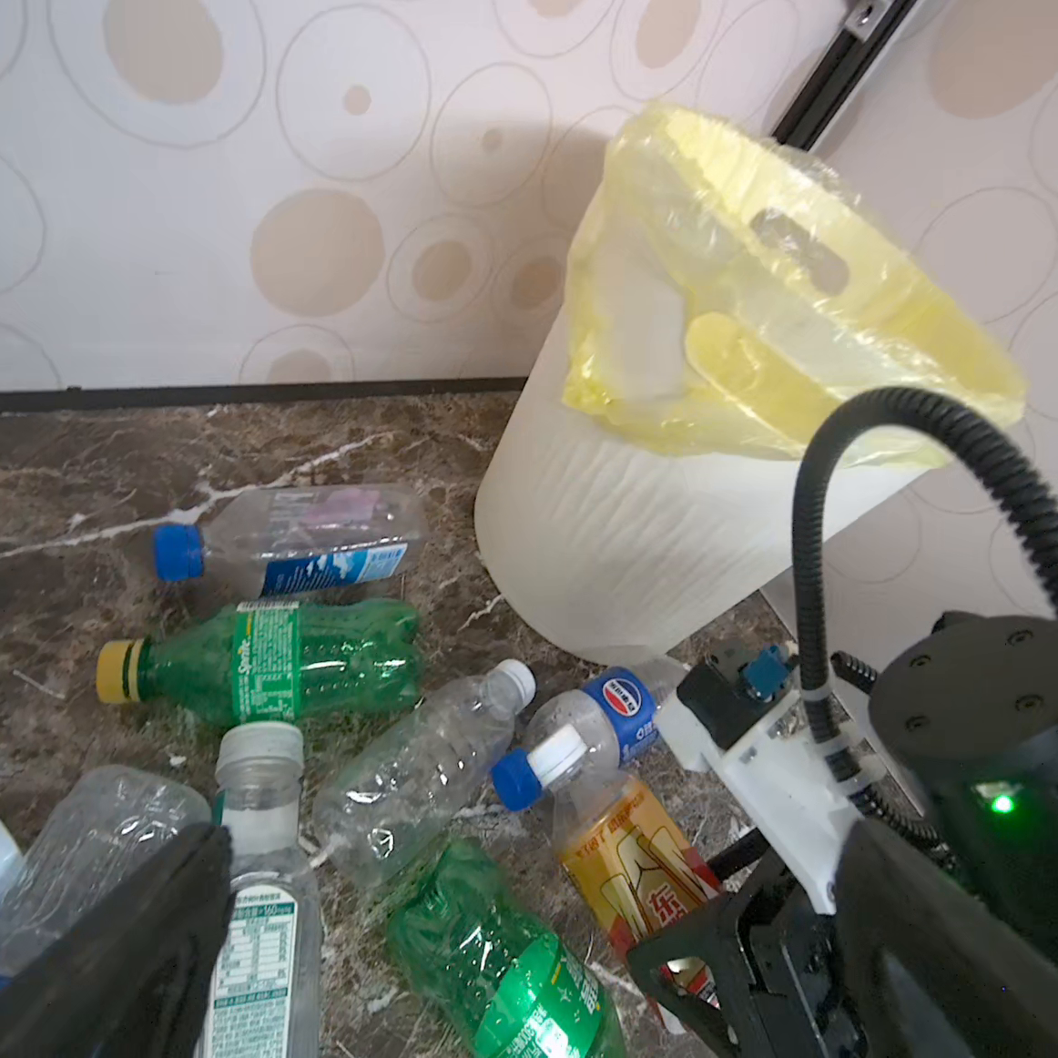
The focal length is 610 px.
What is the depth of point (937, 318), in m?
0.428
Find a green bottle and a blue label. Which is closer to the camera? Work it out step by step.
Green bottle: pixel (485, 961), depth ≈ 29.1 cm
Blue label: pixel (303, 574), depth ≈ 37.8 cm
Compare the depths: 29.1 < 37.8
Closer: green bottle
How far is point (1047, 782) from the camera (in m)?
0.148
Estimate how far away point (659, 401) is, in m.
0.316
